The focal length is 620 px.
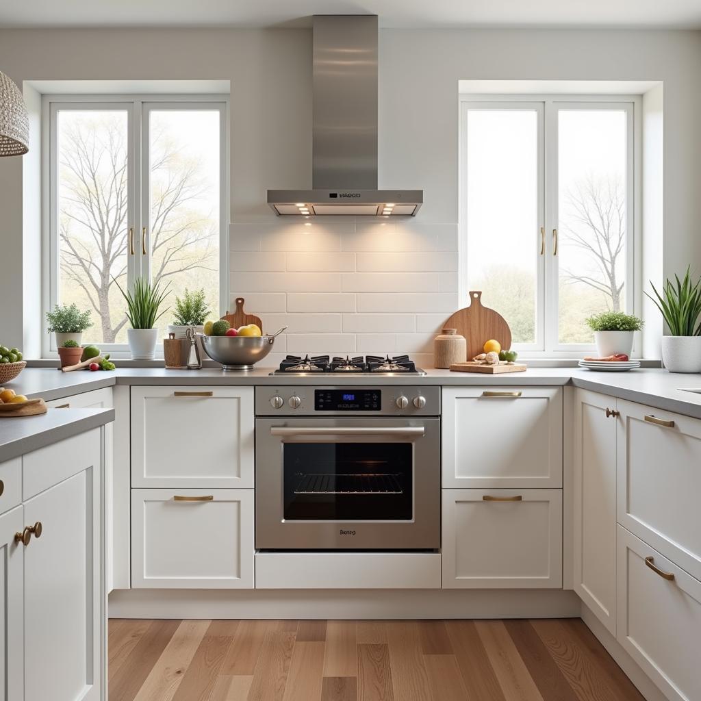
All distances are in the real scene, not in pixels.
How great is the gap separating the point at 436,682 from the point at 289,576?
721mm

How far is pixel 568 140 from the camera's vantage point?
3.29 m

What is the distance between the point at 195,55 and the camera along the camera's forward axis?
3.07 metres

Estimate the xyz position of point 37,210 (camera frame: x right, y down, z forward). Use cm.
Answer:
(-163, -73, 324)

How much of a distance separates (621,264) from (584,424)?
1276mm

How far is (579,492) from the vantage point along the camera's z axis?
2441 millimetres

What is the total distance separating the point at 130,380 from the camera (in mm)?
2506

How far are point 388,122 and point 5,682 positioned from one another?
2.76m

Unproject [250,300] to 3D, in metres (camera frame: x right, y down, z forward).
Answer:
(-0.50, -0.25, 3.11)

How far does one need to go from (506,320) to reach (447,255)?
1.65 feet

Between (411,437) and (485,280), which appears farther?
(485,280)

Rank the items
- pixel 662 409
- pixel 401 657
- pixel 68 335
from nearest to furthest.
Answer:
pixel 662 409 → pixel 401 657 → pixel 68 335

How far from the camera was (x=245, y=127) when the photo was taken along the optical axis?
10.1 ft

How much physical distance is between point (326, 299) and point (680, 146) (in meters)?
1.91

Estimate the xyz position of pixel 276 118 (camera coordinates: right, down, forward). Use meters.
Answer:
(-0.37, -1.15, 3.09)

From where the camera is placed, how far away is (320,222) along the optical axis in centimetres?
311

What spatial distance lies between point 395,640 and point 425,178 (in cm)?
210

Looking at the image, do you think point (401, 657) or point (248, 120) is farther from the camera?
point (248, 120)

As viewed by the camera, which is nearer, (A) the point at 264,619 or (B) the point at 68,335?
(A) the point at 264,619

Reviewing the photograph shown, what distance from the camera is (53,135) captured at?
329 centimetres

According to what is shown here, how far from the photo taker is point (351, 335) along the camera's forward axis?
3115mm

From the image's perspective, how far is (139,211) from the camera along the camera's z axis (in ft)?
10.8

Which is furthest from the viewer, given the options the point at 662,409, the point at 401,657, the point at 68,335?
the point at 68,335
